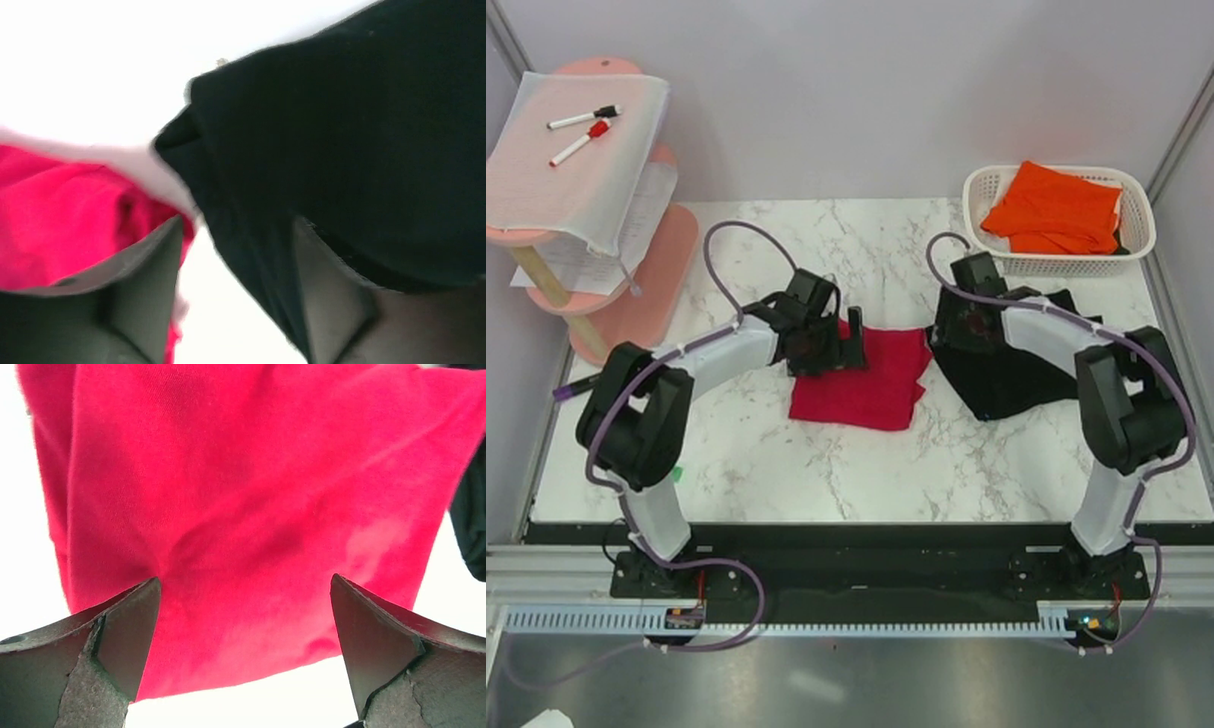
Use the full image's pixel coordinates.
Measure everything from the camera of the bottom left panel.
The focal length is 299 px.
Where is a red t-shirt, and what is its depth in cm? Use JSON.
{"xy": [250, 516], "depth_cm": 15.1}
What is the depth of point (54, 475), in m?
0.122
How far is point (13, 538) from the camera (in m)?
0.139
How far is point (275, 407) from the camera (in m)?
0.137
